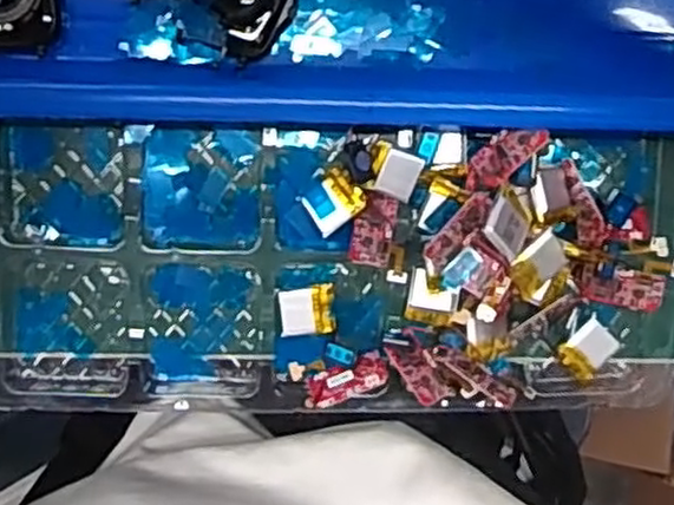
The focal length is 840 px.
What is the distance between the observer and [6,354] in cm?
31.1

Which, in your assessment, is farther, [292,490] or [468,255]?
[292,490]

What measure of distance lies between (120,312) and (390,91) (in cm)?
13.1

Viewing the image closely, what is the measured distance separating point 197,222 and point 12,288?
0.073m

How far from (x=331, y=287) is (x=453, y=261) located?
1.90 inches

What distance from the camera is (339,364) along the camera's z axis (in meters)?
0.322

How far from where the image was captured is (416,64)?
0.300 metres

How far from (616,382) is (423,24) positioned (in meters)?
0.159

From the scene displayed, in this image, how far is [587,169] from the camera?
324 millimetres

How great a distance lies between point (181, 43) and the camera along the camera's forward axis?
0.284 m

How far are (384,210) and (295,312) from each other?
51 mm

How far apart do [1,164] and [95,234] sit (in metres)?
0.041

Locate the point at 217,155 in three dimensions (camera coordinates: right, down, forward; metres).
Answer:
(-0.044, -0.036, 0.312)

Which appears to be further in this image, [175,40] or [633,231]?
[633,231]

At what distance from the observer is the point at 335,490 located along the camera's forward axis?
34.8 cm

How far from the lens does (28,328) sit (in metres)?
0.318

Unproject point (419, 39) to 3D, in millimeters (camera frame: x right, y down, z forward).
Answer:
(29, -76, 299)

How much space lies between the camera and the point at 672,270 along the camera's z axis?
1.034 feet

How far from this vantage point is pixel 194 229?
0.314 meters

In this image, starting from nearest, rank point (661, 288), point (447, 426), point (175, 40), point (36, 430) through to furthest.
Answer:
point (175, 40) → point (661, 288) → point (447, 426) → point (36, 430)

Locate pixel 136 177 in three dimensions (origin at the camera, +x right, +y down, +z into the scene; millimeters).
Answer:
(-75, -28, 312)

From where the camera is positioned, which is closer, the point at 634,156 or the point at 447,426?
the point at 634,156

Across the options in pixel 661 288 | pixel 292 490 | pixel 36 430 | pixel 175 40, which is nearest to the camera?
pixel 175 40
